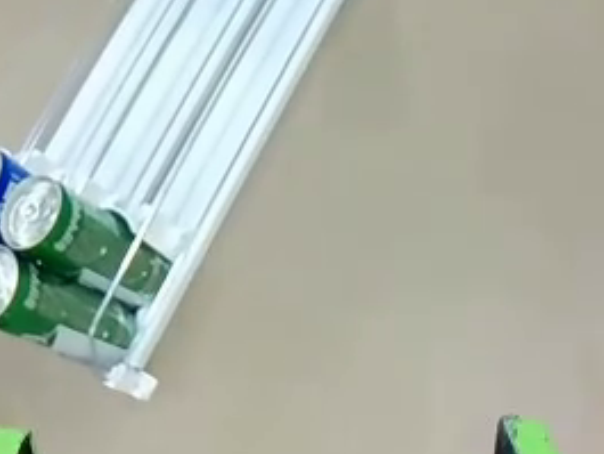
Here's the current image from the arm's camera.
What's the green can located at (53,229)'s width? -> 5.2 cm.
